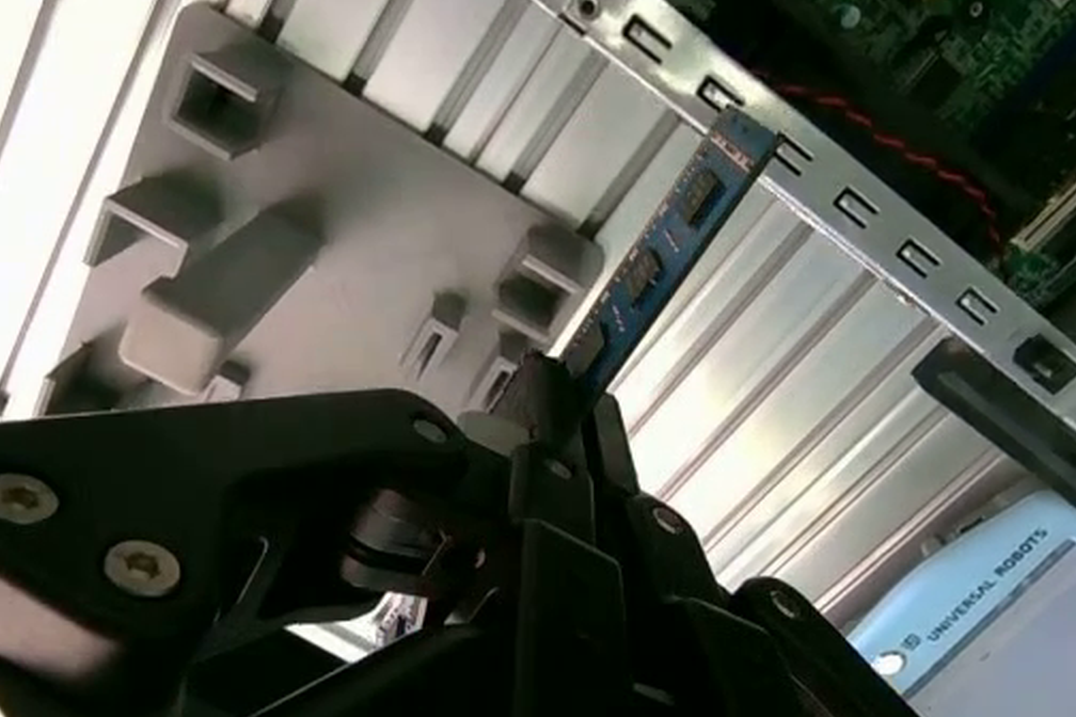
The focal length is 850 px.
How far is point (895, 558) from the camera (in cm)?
46.1
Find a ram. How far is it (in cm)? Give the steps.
Pixel: (665, 252)
Edges: (581, 378), (755, 122)
Size in pixels = √((755 - 581)² + (378 - 122)²) = 310 px
Physical size ≈ 5.2 cm
Distance = focal length × physical size / size in pixels = 850 × 5.2 / 310 = 14.3 cm
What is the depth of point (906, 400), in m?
0.416
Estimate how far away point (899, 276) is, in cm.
21.7
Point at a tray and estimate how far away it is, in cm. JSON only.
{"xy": [293, 208], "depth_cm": 37.9}
